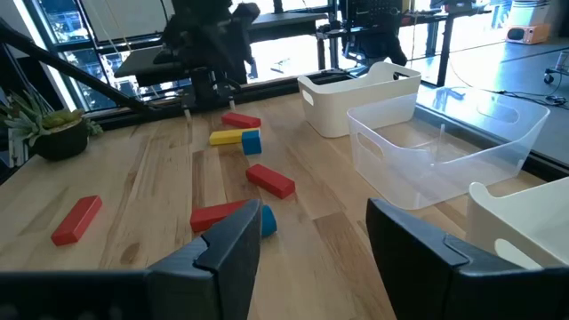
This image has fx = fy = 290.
[request] Tell me whether the jaws would still fall short of the blue block at pixel (x=252, y=136) once pushed 200 mm along their axis. (yes/no)
[reply] Yes.
[request] move needed by the fingertips to reach the red bar block at pixel (x=69, y=231), gripper frame
Give it in millimeters.
[reply] 266 left, 138 down and 186 forward
[request] For alignment with the yellow block at pixel (x=226, y=137), what lateral step should the arm take? Give it in millimeters.
[reply] 123 left
[request] From the wrist camera view, how far is the white bin at pixel (x=418, y=163) from the fingertips? Give it in millimeters.
[reply] 212
[request] Quick one: lateral offset from the jaws to the blue block at pixel (x=252, y=136)? Give it in millimeters.
[reply] 71 left
